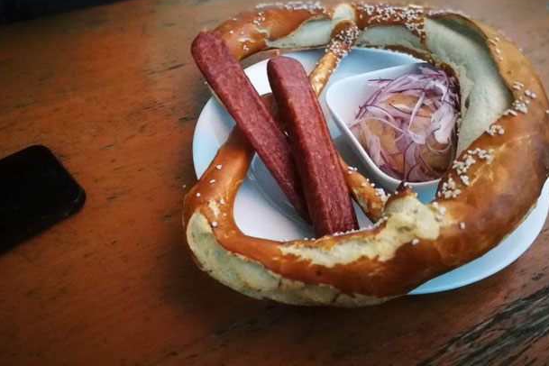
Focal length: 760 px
Input: depth check: the spot at (83, 112) vs the white ceramic plate located at (287, 222), which is farther
Output: The spot at (83, 112)
Input: Of the pretzel located at (399, 215) and the red sausage stick located at (248, 113), which has the smaller depth?
Output: The pretzel
Input: How much deeper does the small white bowl located at (348, 110) sit in the image than the second salami stick located at (312, 149)?
Output: ~0.076 m
Input: So how far away from us is the spot at (67, 142) in this picture?
Output: ~0.568 m
